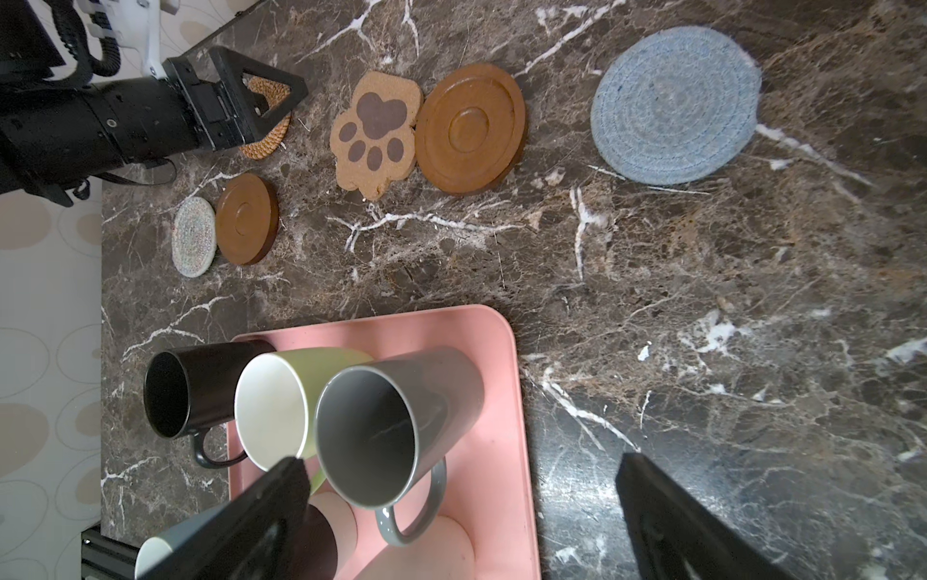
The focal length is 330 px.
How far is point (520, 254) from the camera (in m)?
0.282
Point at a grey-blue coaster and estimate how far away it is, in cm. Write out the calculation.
Position in the image: (677, 95)
Opposite edges: (666, 184), (683, 26)
Size in pixels = √((683 − 666)² + (184 − 26)²) = 159 px
Real size ≈ 10.8 cm
Distance = focal length × real size / size in pixels = 330 × 10.8 / 159 = 22.4 cm
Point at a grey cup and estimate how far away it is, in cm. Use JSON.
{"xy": [368, 417], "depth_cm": 24.4}
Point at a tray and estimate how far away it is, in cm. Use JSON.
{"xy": [487, 498], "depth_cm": 28.1}
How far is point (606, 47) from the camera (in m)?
0.262
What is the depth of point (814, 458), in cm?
20.2
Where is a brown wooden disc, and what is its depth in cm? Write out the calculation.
Position in the image: (471, 127)
Opposite edges: (471, 65), (471, 193)
Size in pixels = 193 − 65 = 128 px
Real size ≈ 11.1 cm
Distance = focal length × real size / size in pixels = 330 × 11.1 / 128 = 28.6 cm
